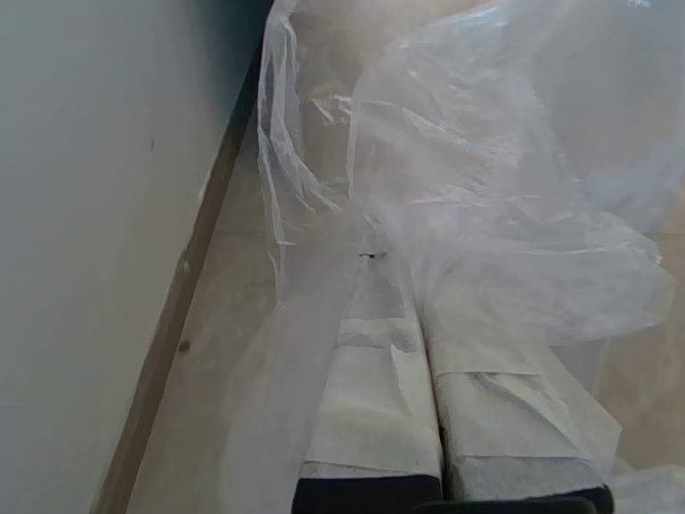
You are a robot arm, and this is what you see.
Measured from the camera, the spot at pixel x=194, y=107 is 1078 millimetres away.
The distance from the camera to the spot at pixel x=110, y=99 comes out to 748 millimetres.
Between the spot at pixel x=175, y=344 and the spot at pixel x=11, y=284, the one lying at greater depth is the spot at pixel x=175, y=344.
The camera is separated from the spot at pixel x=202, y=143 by 1127 millimetres.
